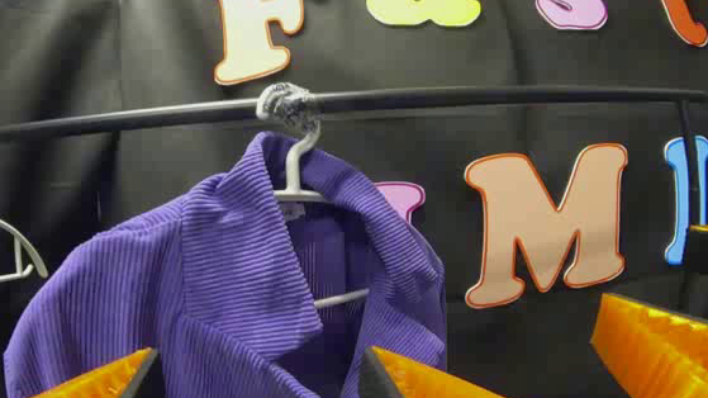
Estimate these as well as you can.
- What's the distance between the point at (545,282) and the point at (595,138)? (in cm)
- Looks like 29.4 cm.
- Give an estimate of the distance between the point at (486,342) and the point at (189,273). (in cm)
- 61.3 cm or so.
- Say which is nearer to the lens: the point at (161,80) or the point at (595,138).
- The point at (595,138) is closer to the camera.
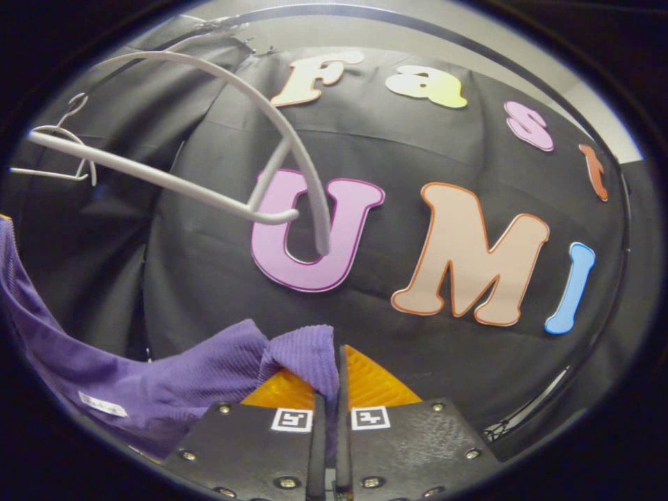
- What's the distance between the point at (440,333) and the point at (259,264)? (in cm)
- Looks like 43.4 cm.
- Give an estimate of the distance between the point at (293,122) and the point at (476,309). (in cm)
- 68.5 cm or so.
